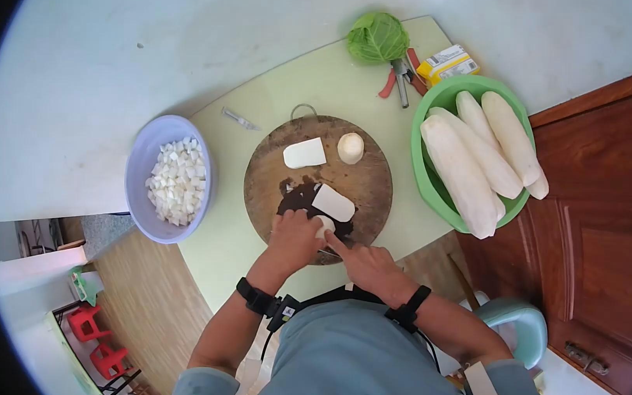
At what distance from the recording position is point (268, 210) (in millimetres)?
535

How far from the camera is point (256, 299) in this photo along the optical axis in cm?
33.5

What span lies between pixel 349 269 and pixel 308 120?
328 mm

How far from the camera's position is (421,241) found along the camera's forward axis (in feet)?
1.78

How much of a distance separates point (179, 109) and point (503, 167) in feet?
2.49

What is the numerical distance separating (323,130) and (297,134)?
2.32 inches

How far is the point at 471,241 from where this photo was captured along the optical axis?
1.02 m

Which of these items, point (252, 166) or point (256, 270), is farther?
point (252, 166)

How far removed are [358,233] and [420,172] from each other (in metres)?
0.19

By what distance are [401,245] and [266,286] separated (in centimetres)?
33.7

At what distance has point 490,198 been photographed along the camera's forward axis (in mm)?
352

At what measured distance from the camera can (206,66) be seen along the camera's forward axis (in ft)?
1.43

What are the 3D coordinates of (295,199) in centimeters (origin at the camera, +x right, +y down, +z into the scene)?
(-4.6, 0.5, 53.1)

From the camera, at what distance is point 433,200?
16.46 inches

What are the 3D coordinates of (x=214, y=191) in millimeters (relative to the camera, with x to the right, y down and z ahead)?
(-262, -13, 581)

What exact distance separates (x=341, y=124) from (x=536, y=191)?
1.517 ft

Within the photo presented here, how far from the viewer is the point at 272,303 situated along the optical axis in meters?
0.36

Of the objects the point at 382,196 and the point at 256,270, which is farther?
the point at 382,196

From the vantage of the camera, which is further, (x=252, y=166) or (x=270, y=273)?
(x=252, y=166)

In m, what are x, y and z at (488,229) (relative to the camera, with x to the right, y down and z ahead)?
(0.310, 0.064, 0.353)

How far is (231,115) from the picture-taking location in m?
0.57
